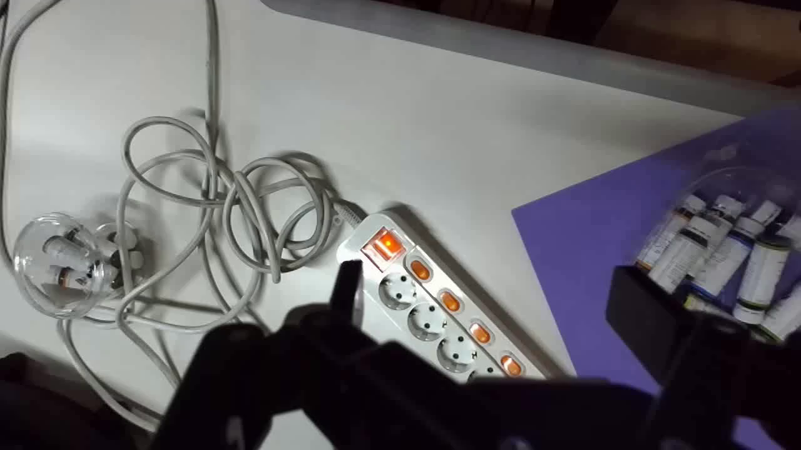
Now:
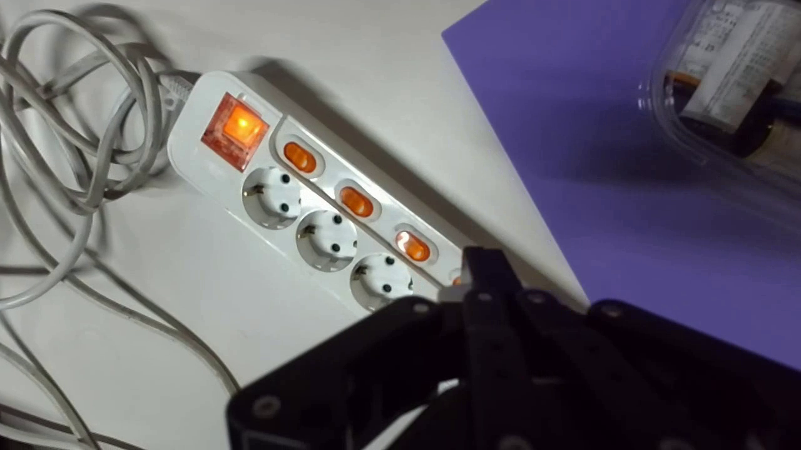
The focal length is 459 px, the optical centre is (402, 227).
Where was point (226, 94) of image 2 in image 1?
[383, 227]
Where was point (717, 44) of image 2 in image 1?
[661, 251]
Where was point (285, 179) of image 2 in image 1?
[403, 278]
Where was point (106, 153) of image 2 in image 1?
[283, 241]
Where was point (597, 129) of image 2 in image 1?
[595, 279]
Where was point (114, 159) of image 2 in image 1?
[285, 245]
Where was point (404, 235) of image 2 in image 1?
[475, 325]
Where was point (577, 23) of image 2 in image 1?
[589, 219]
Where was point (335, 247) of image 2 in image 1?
[427, 325]
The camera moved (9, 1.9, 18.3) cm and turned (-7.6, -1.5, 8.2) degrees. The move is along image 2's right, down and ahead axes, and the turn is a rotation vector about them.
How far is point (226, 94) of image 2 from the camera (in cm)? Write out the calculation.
Same point in image 1: (383, 227)
Lens distortion: small
With the camera's turn undone = (383, 227) rotated by (7.6, 1.5, -8.2) degrees = (391, 168)
Disparity in x = 391 - 226 = 165 px
Pixels from centre = 391 - 402 = -11 px
Depth = (focal length · move right - pixels from centre · move ahead) / disparity = (459 · 9 - (-11) · 18.3) / 165 = (4131 - (-201.3)) / 165 = 4332.3 / 165 = 26.3 cm
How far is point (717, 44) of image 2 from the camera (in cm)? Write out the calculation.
Same point in image 1: (661, 251)
Lens distortion: small
With the camera's turn undone = (661, 251) rotated by (7.6, 1.5, -8.2) degrees = (675, 151)
Disparity in y = 151 - 44 = 107 px
Pixels from centre = 151 - 227 = -76 px
Depth = (focal length · move down - pixels from centre · move ahead) / disparity = (459 · 1.9 - (-76) · 18.3) / 107 = (872.1 - (-1390.8)) / 107 = 2262.9 / 107 = 21.1 cm
